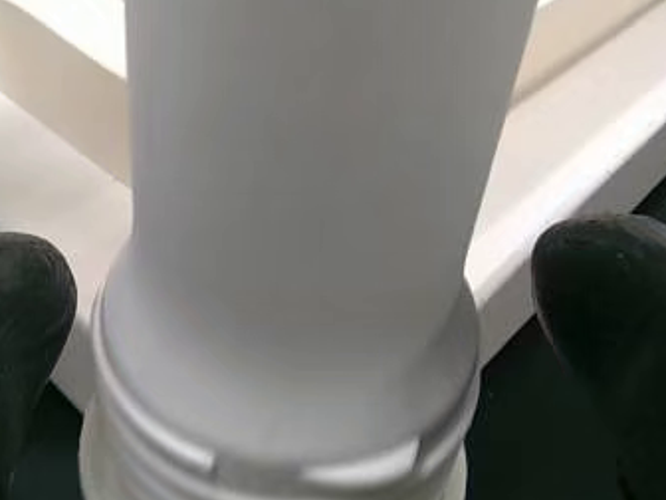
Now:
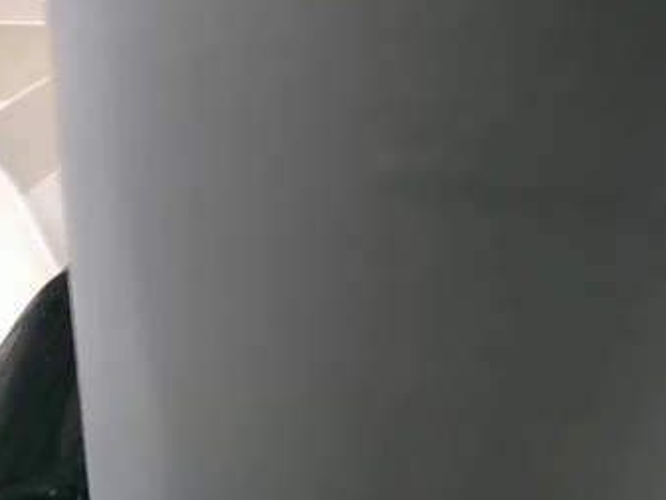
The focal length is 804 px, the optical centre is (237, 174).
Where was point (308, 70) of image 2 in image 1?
out of view
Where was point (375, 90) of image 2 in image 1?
out of view
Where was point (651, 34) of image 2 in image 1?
out of view
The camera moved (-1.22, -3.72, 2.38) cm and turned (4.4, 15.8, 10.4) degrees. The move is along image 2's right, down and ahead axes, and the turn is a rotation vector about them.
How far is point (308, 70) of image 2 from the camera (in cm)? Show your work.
Match in image 1: out of view, so can't triangulate
Estimated depth ≈ 5.3 cm
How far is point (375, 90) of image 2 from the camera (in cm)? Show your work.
Match in image 1: out of view, so can't triangulate
Estimated depth ≈ 5.2 cm
